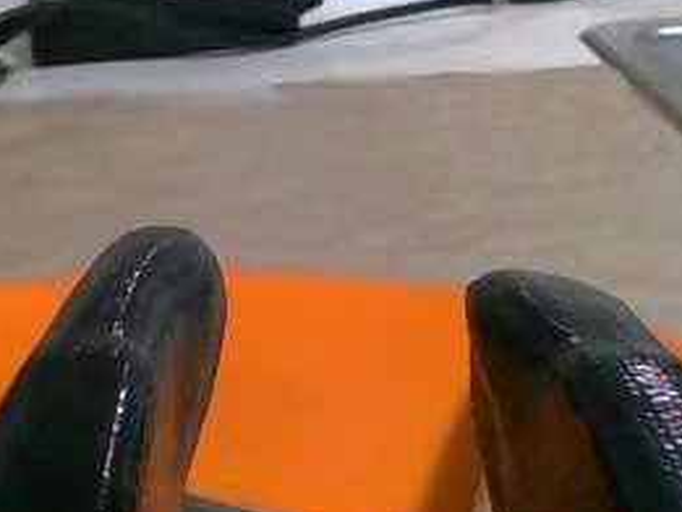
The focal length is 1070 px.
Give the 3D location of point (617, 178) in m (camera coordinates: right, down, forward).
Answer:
(0.095, -0.027, 0.376)

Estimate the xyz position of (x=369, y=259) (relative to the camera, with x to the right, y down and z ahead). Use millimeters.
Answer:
(8, 1, 329)

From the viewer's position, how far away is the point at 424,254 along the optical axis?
0.332 metres

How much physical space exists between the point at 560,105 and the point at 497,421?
360 mm

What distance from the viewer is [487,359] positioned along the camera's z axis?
9.7cm

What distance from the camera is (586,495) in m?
0.072

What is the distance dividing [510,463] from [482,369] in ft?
0.035

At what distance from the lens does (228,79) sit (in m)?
0.484

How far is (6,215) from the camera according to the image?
36.7 cm

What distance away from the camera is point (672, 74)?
1.531 feet

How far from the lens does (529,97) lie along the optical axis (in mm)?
450

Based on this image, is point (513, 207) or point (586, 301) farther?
point (513, 207)

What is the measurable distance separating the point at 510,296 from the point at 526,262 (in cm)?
23.6

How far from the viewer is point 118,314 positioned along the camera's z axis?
0.080 metres

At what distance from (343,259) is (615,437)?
0.259m

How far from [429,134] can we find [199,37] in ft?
0.498

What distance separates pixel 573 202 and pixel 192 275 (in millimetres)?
282

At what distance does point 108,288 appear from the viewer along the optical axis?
0.086 metres

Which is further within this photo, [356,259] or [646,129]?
[646,129]

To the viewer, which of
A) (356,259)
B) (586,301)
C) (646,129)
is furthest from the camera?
(646,129)

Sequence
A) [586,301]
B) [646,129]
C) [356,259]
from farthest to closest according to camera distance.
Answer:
[646,129]
[356,259]
[586,301]

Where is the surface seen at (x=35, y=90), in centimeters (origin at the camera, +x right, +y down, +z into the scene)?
(-14.3, -7.8, 48.4)
